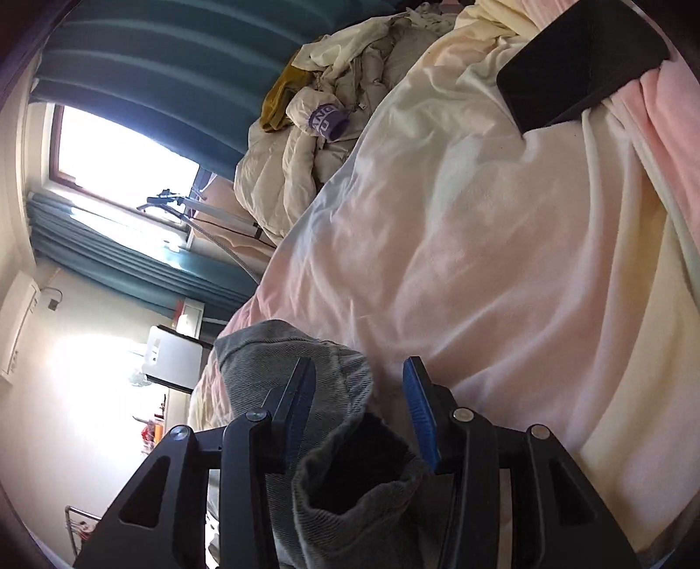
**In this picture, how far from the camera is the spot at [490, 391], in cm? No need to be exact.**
Around 10 centimeters.

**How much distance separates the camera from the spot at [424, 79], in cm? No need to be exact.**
It's roughly 19 centimeters from the lens.

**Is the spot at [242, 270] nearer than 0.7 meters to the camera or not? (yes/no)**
no

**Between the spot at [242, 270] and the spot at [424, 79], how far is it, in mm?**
Somewhere around 1693 millimeters.

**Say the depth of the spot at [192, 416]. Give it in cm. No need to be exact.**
Close to 64 centimeters.

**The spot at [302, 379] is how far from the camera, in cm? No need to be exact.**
11 centimeters from the camera.

